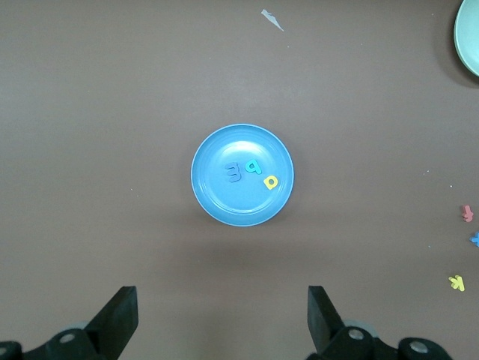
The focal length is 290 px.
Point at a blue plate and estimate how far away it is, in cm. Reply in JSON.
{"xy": [239, 206], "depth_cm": 57.5}
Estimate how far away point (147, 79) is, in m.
0.562
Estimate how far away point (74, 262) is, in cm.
61.2
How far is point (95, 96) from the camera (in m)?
0.569
